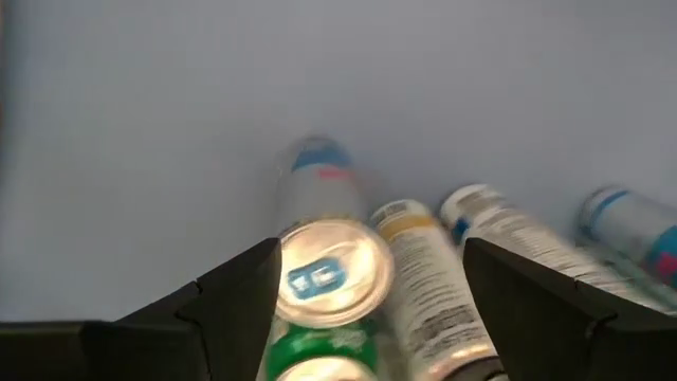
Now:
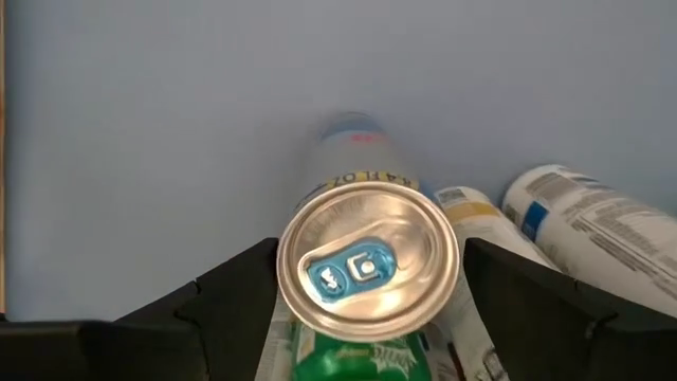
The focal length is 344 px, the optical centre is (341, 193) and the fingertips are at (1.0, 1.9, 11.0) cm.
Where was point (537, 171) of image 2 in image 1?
[467, 190]
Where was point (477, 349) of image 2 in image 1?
[407, 331]
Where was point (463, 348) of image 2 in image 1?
[399, 331]
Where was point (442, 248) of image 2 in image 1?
[379, 263]
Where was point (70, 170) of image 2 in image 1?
[60, 173]
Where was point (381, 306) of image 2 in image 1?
[337, 302]
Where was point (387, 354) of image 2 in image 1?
[344, 335]
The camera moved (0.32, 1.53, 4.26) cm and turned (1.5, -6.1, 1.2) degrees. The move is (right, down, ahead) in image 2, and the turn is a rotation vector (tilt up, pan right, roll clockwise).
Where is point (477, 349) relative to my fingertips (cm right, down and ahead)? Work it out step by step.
In image 1: (407, 331)
Lens distortion: small
Without the rotation = (407, 331) rotated by (-1.5, 6.1, -1.2) degrees = (450, 344)
Shift in x = 450 − 477 = -27 px
Pixels from centre = 450 − 341 = 109 px
Depth = (focal length × move right − pixels from centre × move ahead) ÷ shift = (344 × 0.32 − 109 × 4.26) ÷ (-27) = (110.08 − 464.34) ÷ (-27) = -354.26 ÷ (-27) = 13.1 cm
Right of the camera = (x − centre x) × depth ÷ focal length = (477 − 341) × 13.1 ÷ 344 = 5.2 cm
Down from the camera = (y − centre y) × depth ÷ focal length = (349 − 193) × 13.1 ÷ 344 = 5.9 cm
Offset = (right, down, depth) − fingertips = (5.2, 5.9, 13.1) − (1.0, 1.9, 11.0) = (4.2, 4.0, 2.1) cm
Would closing now pinch that exact spot? no
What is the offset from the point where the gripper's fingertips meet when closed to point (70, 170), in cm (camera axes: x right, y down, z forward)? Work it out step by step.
In image 1: (60, 173)
Lens distortion: small
Without the rotation = (60, 173) rotated by (-1.5, 6.1, -1.2) degrees = (116, 188)
Shift in x = 116 − 70 = 46 px
Pixels from centre = 116 − 341 = -225 px
Depth = (focal length × move right − pixels from centre × move ahead) ÷ shift = (344 × 0.32 − (-225) × 4.26) ÷ 46 = (110.08 − (-958.5)) ÷ 46 = 1068.58 ÷ 46 = 23.2 cm
Right of the camera ≈ -18.6 cm
Down from the camera ≈ -1.5 cm
Offset = (right, down, depth) − fingertips = (-18.6, -1.5, 23.2) − (1.0, 1.9, 11.0) = (-19.6, -3.4, 12.2) cm
Would closing now pinch that exact spot? no
